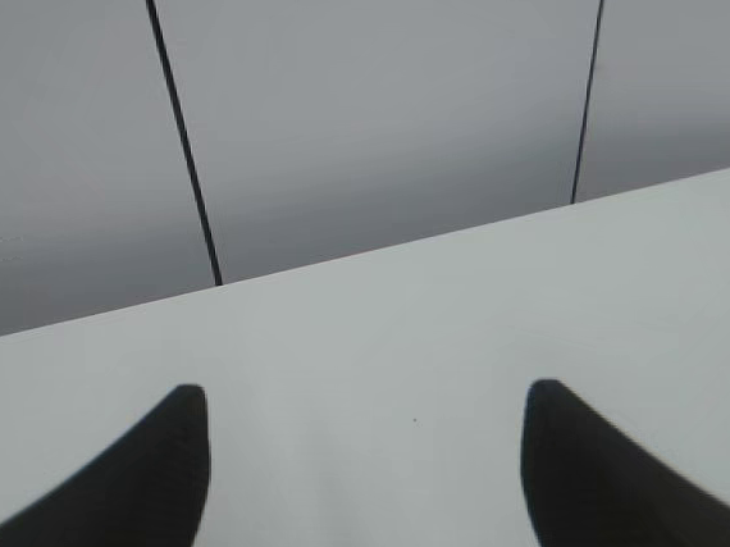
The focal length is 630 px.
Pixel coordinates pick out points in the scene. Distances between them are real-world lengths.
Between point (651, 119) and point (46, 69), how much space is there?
54.7 centimetres

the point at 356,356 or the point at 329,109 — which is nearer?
the point at 356,356

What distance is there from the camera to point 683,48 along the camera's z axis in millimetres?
591

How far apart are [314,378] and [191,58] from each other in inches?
10.39

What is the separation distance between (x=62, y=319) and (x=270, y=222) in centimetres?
21.2

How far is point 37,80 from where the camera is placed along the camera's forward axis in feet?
1.508

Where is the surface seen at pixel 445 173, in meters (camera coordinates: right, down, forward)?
(0.077, -0.097, 0.607)

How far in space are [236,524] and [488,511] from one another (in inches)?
5.30

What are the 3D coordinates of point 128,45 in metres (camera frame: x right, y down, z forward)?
(-0.176, -0.170, 0.462)

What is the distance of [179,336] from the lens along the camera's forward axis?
0.463 meters

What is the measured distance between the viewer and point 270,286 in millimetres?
506

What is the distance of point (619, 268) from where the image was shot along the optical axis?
20.08 inches

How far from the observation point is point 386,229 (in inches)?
24.63

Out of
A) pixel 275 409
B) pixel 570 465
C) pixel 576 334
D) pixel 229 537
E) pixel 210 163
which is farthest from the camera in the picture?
pixel 210 163

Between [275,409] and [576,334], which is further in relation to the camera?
[576,334]

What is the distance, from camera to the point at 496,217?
653 millimetres

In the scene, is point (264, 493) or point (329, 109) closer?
point (264, 493)

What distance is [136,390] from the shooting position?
422 millimetres

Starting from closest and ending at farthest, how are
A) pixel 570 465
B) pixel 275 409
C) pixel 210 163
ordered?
pixel 570 465
pixel 275 409
pixel 210 163

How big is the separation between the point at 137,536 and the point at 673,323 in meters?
0.445

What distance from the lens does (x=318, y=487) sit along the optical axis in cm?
36.0

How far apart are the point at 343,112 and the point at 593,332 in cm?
27.1

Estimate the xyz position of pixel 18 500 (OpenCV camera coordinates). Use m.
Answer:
(-0.195, 0.127, 0.360)
